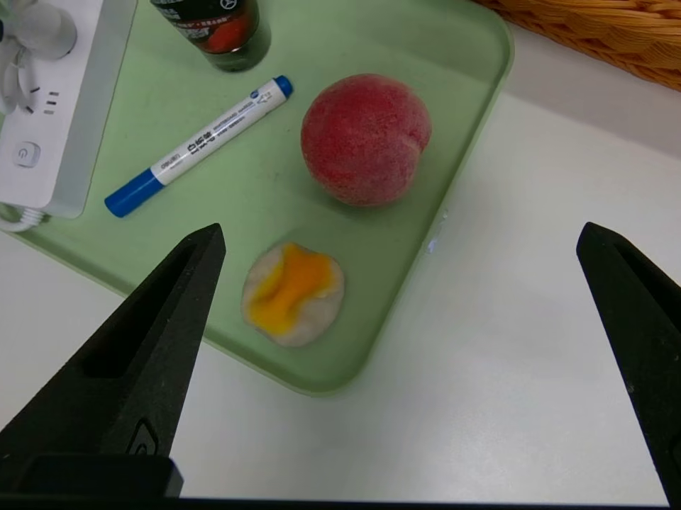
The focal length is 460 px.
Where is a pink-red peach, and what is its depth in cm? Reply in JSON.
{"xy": [367, 125], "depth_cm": 22.6}
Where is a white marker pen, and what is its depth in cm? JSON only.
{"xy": [266, 98], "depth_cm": 29.8}
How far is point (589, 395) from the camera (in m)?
0.267
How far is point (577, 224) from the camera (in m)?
0.281
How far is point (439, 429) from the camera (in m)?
0.274
